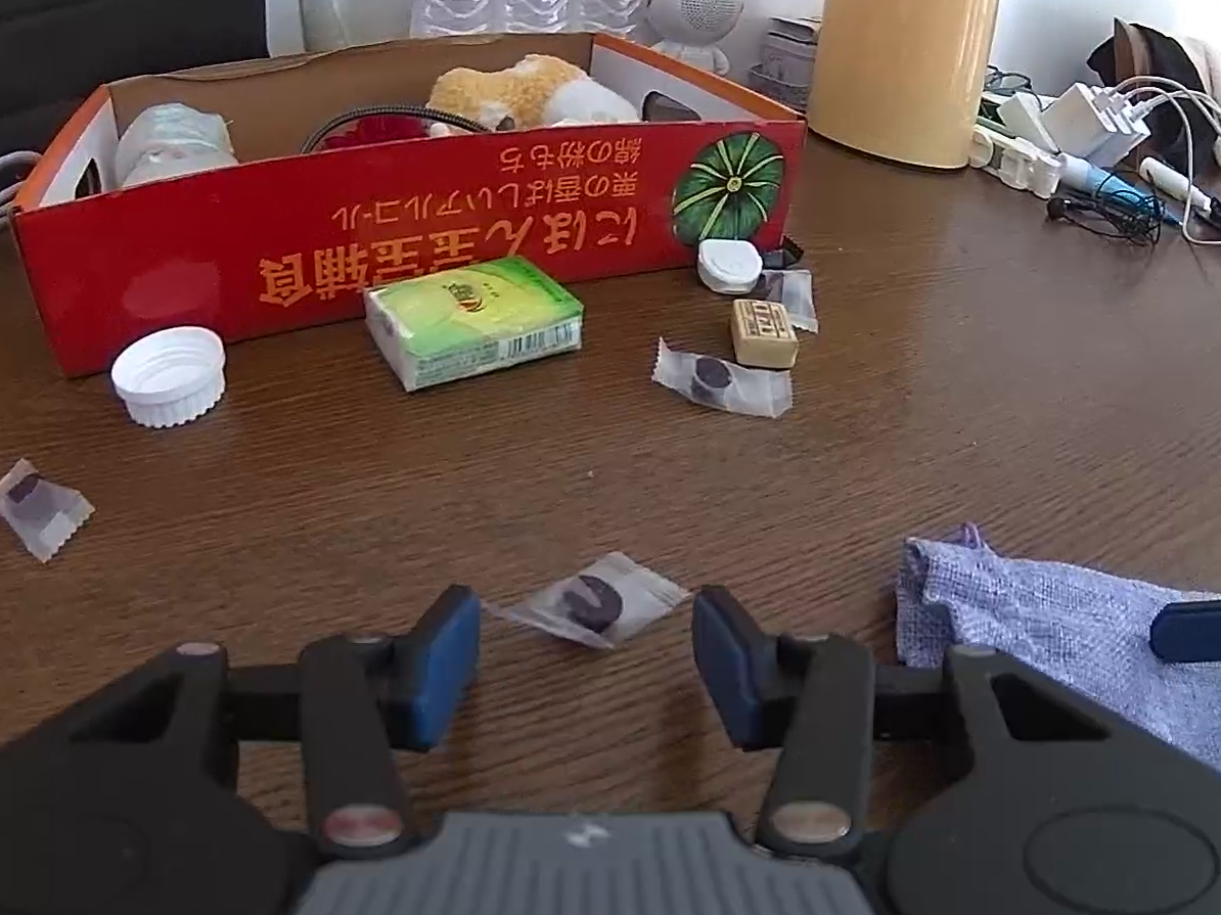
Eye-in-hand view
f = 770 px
If you stood in front of the camera, facing it, which way, right or left, would you turn your head to look straight at the white cap @ (167, 373)? -> right
Moving a pointer leftward across the image, is the green packet @ (473, 320) reached after the tan cube @ (764, 330)? -> yes
If you stood opposite the camera facing the lens, which side is the white cap @ (167, 373) on, left or right? -> right
Which direction, right or left, is a sideways-moving arm going if it passes over the tan cube @ (764, 330) before the green packet @ (473, 320)? -> left
